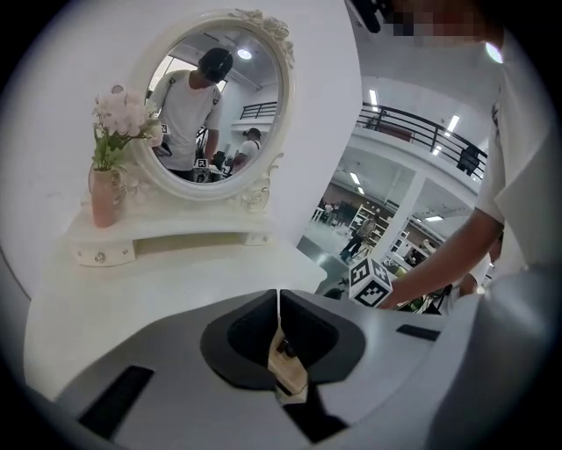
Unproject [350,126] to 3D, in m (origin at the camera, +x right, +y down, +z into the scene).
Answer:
(0.599, -0.840, 0.884)

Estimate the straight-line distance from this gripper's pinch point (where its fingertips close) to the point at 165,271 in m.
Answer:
0.351

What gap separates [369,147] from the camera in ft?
7.251

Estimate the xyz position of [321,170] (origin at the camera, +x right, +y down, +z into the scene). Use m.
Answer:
(0.310, -0.402, 0.912)

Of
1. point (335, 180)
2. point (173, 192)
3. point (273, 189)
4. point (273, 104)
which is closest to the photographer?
point (173, 192)

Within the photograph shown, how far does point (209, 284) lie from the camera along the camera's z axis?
31.1 cm

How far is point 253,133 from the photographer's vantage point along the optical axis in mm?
439

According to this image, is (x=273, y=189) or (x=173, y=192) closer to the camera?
(x=173, y=192)

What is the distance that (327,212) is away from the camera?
4.462 m

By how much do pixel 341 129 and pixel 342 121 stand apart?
0.197ft

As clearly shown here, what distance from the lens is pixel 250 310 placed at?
2.83 inches

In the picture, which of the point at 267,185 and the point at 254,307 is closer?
the point at 254,307

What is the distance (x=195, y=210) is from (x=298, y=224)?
81.6 cm

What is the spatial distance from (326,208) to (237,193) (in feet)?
14.339

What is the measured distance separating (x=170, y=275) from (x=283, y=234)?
76.9cm

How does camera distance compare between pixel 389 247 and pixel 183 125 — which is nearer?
pixel 183 125

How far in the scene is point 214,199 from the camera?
0.444 metres

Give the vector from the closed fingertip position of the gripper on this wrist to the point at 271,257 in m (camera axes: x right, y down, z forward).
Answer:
(-0.042, 0.082, 0.442)

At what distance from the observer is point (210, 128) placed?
0.338 m

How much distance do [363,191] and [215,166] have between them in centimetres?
456.6

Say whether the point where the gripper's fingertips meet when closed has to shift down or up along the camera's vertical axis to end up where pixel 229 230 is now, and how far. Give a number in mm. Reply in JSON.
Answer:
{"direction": "up", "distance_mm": 35}

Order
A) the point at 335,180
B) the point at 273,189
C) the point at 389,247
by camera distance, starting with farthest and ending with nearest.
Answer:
the point at 335,180
the point at 389,247
the point at 273,189

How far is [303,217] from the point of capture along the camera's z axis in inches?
43.30

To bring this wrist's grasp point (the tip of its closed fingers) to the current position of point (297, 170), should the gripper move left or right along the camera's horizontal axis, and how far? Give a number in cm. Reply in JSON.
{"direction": "right", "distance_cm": 8.8}

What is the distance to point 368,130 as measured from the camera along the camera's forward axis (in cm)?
211.9

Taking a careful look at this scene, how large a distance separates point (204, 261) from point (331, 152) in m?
1.030

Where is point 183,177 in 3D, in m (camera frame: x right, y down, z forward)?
(-0.310, -0.153, 0.360)
